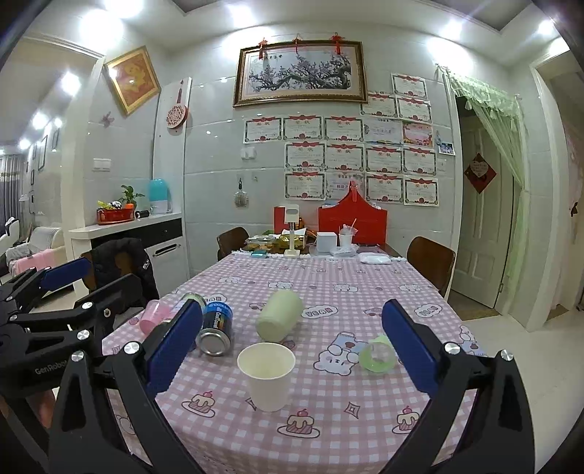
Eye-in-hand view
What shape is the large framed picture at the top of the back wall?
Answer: It is a wide rectangle.
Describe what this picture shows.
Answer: A black gripper reaches toward cups and a can on a long table with a checked, cake-patterned cloth, in a tiled room with many certificates on the back wall.
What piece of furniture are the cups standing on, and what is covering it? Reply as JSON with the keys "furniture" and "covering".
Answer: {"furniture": "table", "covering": "checked tablecloth"}
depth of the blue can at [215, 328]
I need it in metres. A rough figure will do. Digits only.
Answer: 0.4
